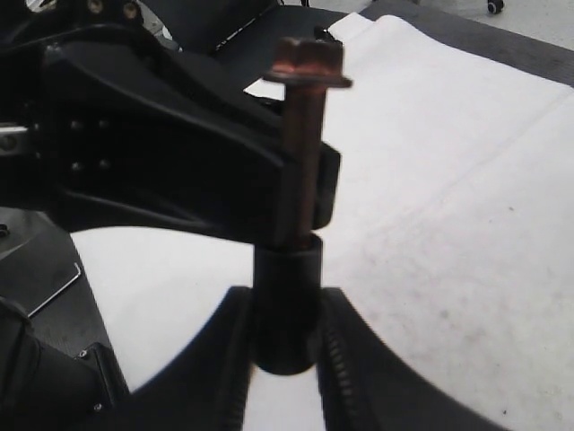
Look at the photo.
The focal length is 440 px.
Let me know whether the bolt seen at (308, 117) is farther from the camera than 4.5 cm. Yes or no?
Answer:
Yes
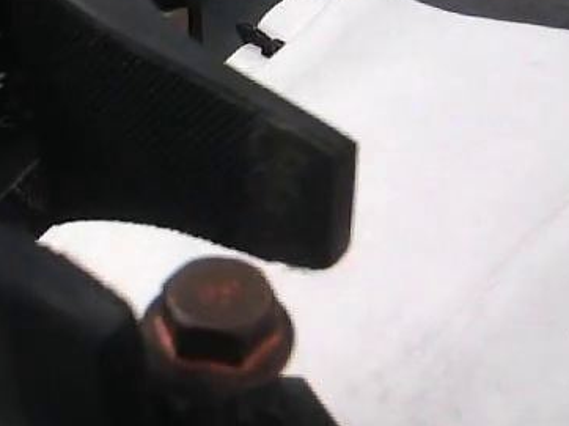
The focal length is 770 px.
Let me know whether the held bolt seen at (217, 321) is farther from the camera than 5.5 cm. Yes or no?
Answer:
Yes
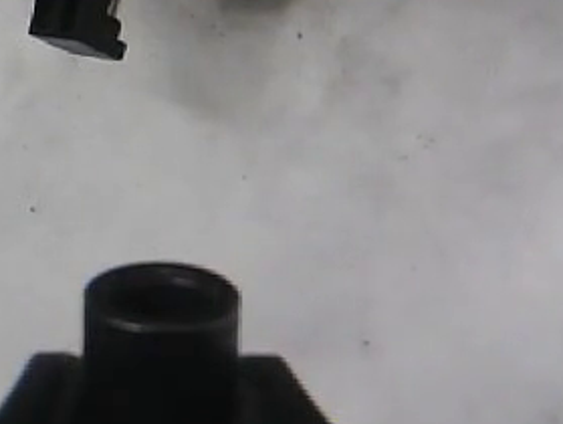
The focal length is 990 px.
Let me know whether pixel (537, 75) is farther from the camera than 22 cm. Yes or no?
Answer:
Yes
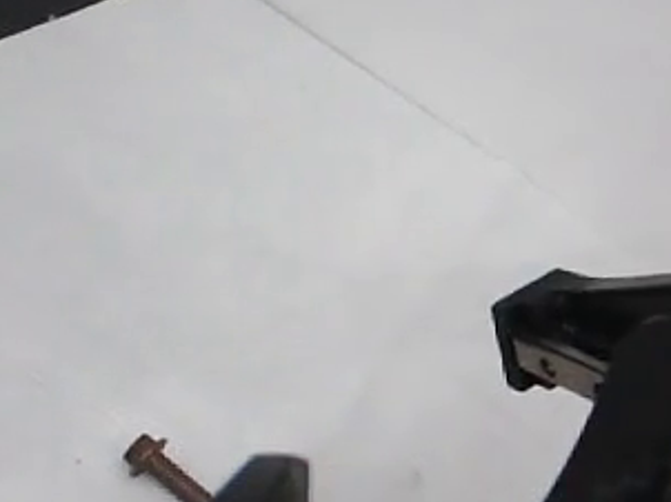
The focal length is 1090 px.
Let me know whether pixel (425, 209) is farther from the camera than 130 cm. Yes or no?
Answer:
No
